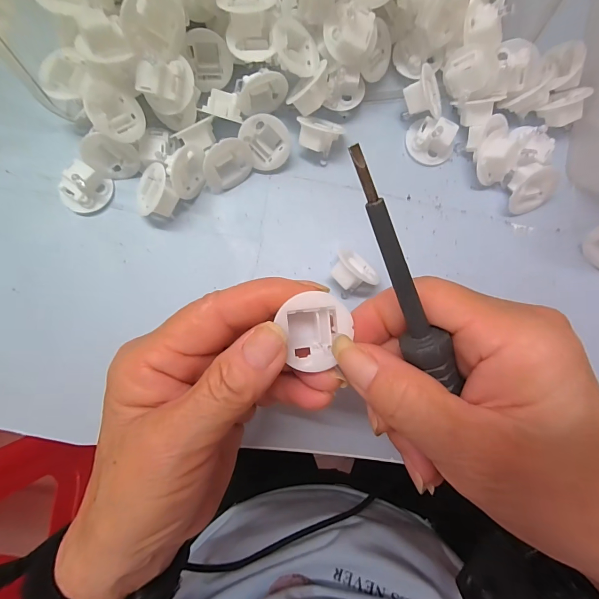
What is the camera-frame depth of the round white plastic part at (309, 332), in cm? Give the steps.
Opposite edges: (313, 290), (313, 373)
True size across the line of sight ≈ 3.4 cm
Apparent size = 373 - 290 = 83 px
Focal length ≈ 360 px
Depth = focal length · true size / apparent size = 360 · 3.4 / 83 = 14.7 cm
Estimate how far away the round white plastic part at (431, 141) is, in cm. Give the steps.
Opposite edges: (405, 134), (456, 134)
True size across the line of sight ≈ 3.4 cm
Apparent size = 456 - 405 = 51 px
Depth = focal length · true size / apparent size = 360 · 3.4 / 51 = 24.0 cm
